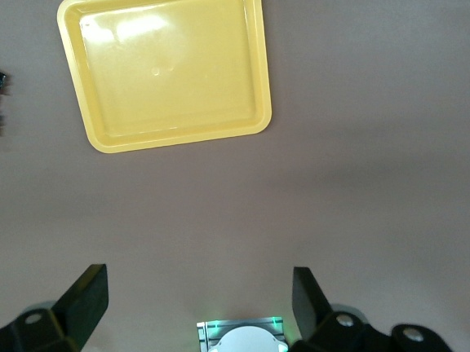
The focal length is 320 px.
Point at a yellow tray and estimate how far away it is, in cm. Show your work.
Location: (166, 56)
Edge pixels: (72, 77), (265, 49)
Size in the image = sqrt((265 - 72)^2 + (77 - 49)^2) = 195 px
True size: about 33.7 cm
Depth = focal length * true size / size in the image = 320 * 33.7 / 195 = 55.3 cm
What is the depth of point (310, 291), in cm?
12.4
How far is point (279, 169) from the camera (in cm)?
61.7
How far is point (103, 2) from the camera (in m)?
0.52
